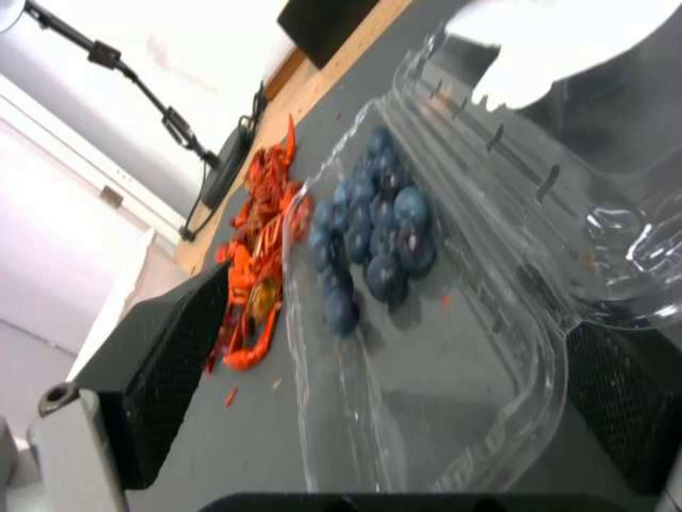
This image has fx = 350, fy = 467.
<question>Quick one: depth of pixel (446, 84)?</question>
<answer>I'd say 0.232 meters.</answer>
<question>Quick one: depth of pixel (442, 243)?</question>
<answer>I'd say 0.179 meters.</answer>
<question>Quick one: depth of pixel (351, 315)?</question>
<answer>I'd say 0.200 meters.</answer>
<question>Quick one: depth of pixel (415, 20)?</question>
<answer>I'd say 0.325 meters.</answer>
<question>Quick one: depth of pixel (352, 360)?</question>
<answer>I'd say 0.197 meters.</answer>
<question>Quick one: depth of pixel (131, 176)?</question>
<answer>I'd say 0.881 meters.</answer>
